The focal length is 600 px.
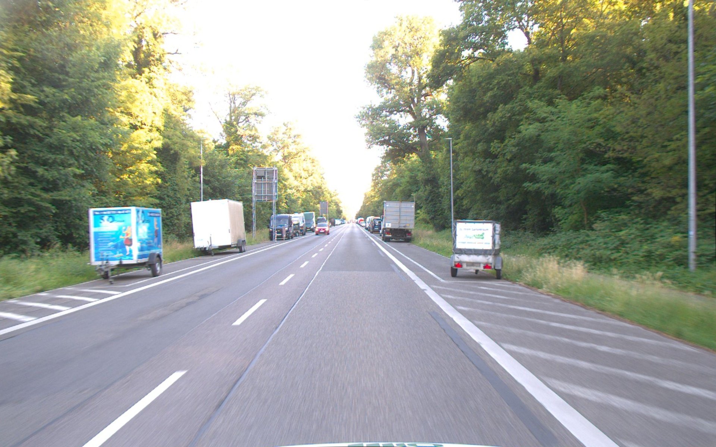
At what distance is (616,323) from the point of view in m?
9.80

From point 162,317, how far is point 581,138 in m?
20.1

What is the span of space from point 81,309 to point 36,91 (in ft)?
60.6

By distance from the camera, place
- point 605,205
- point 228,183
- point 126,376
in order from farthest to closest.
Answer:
1. point 228,183
2. point 605,205
3. point 126,376

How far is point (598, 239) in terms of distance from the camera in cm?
2227

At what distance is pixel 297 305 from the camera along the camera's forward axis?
1167 cm

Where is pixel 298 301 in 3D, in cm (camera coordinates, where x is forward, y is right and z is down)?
(1208, -131, 155)

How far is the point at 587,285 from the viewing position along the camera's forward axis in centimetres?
1256

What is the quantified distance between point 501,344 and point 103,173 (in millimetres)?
27761

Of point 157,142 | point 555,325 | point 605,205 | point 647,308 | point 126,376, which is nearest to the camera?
point 126,376

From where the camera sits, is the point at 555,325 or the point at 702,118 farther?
the point at 702,118

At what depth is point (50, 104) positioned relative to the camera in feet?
89.3

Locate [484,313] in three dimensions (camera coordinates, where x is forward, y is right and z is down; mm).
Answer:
(10754, 2160, 1589)

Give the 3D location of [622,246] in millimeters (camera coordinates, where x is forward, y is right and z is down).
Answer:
(20853, 8974, 872)

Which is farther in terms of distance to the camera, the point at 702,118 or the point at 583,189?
the point at 583,189

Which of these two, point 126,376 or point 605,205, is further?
point 605,205

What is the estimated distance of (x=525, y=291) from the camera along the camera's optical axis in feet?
47.0

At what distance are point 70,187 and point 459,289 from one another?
21726mm

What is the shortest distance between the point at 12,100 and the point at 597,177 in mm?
23621

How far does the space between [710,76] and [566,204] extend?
629 inches

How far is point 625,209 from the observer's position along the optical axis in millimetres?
25353

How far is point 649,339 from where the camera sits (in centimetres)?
839

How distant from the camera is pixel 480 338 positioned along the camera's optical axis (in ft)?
27.3
